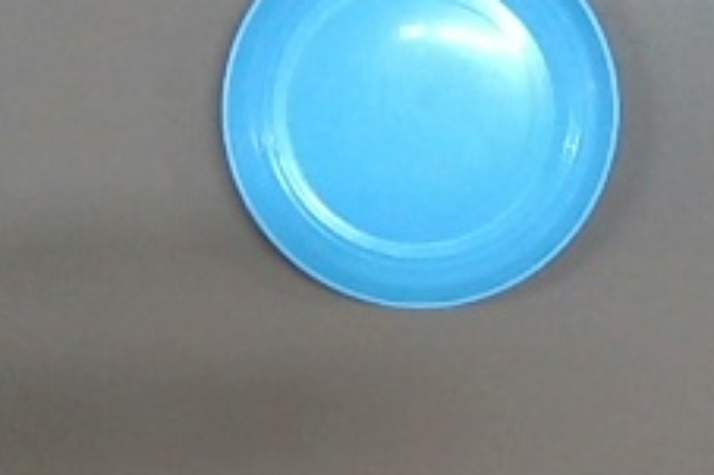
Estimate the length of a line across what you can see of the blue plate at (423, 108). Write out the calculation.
Real size: about 19.8 cm
Opposite edges: (224, 111), (618, 111)
Size in the image = 618 - 224 = 394 px
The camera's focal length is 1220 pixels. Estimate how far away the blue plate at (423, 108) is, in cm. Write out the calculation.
Distance from the camera = focal length * real size / size in the image = 1220 * 19.8 / 394 = 61.3 cm
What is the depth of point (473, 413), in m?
0.65
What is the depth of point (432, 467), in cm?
65.4
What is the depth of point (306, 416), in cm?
65.2
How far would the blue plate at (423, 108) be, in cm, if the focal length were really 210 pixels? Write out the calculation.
Distance from the camera = focal length * real size / size in the image = 210 * 19.8 / 394 = 10.6 cm
